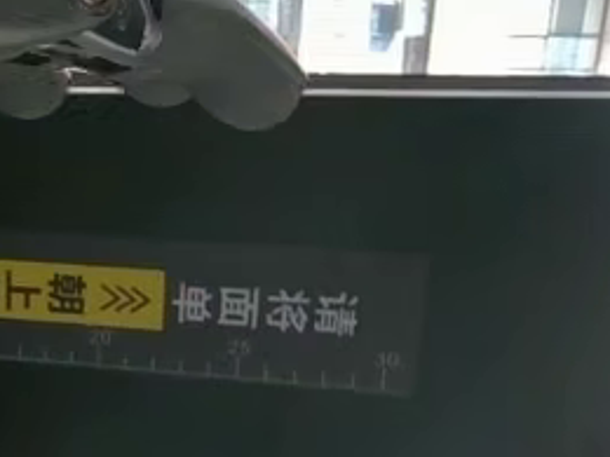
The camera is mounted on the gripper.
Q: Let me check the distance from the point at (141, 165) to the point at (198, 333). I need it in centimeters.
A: 6 centimeters
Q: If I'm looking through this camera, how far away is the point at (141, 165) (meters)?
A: 0.33 meters
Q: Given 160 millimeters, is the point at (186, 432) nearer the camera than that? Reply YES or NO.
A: NO
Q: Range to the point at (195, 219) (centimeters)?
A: 34 centimeters
